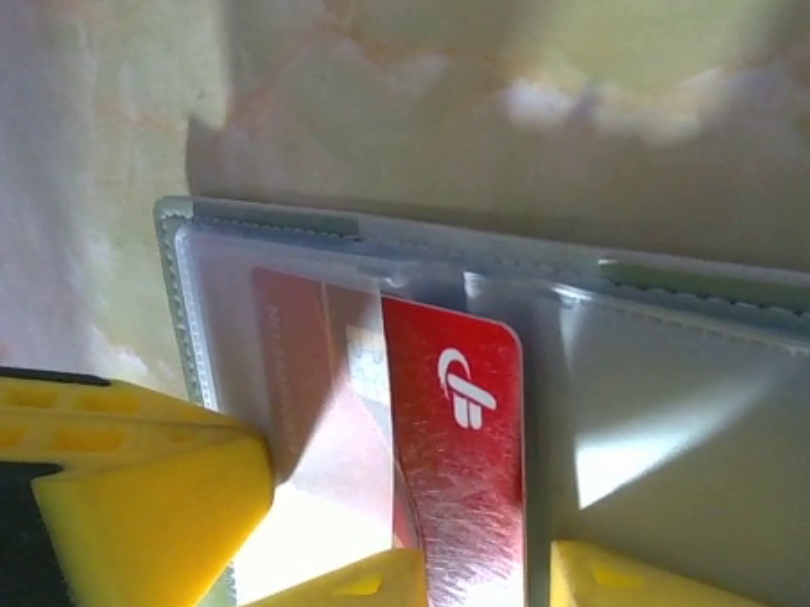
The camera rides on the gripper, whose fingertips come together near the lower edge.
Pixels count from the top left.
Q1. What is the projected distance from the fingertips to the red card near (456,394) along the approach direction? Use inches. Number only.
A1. 0.3

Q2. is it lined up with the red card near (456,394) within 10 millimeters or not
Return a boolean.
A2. false

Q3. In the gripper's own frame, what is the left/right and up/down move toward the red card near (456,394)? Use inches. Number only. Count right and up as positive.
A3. [-0.2, 1.0]

